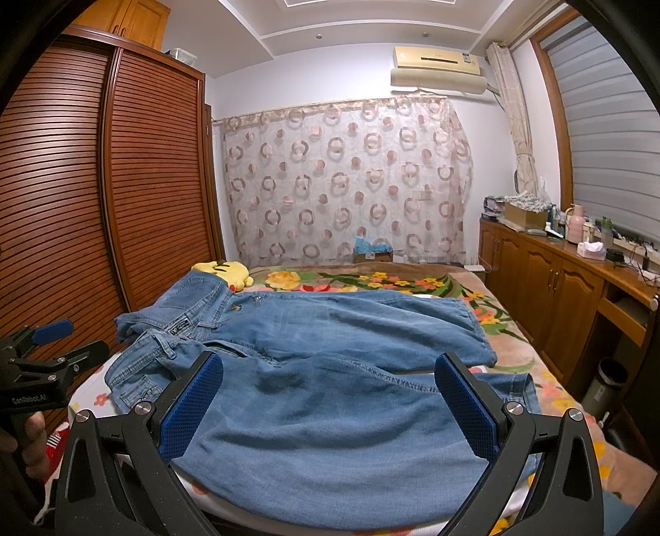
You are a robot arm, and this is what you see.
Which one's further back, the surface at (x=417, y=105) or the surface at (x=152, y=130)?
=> The surface at (x=417, y=105).
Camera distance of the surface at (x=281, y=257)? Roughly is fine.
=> 8 feet.
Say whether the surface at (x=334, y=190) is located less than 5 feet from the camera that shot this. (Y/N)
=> N.
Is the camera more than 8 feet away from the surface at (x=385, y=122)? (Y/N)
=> N.
